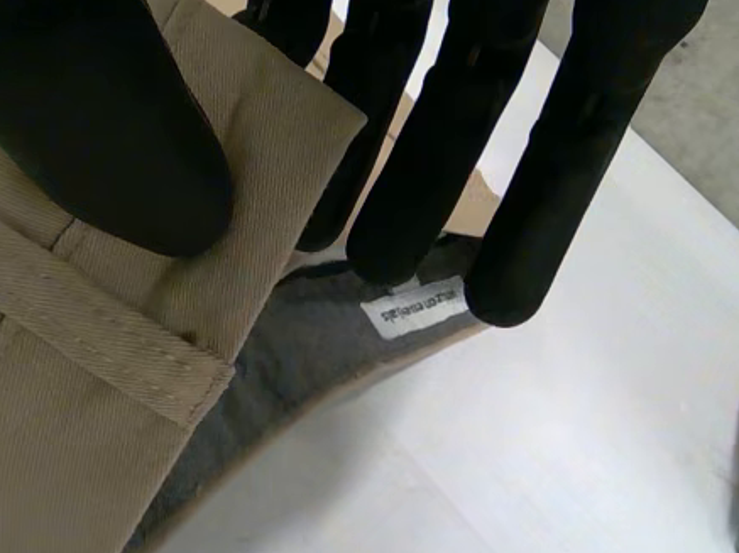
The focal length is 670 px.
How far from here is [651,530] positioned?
272mm

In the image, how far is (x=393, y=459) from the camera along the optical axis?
0.219m

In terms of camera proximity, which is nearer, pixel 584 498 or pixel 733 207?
pixel 584 498

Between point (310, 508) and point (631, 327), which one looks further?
point (631, 327)

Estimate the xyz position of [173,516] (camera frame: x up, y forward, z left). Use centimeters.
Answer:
(-6.1, 16.4, 5.0)

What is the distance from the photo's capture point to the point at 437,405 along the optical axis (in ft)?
0.809

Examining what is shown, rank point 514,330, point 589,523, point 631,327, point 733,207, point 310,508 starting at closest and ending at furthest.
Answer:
1. point 310,508
2. point 589,523
3. point 514,330
4. point 631,327
5. point 733,207

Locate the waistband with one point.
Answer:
[38, 344]

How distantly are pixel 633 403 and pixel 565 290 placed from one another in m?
0.067

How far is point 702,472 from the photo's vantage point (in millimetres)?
321

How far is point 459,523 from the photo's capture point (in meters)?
0.217

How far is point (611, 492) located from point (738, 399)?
0.166 meters

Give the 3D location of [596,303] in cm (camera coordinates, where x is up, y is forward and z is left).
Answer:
(-1.5, 37.0, -12.0)

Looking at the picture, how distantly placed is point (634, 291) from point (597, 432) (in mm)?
143

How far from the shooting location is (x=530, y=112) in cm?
51.7

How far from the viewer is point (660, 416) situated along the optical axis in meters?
0.332

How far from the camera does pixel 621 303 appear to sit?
38.9 centimetres

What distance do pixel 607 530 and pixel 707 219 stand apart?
439mm
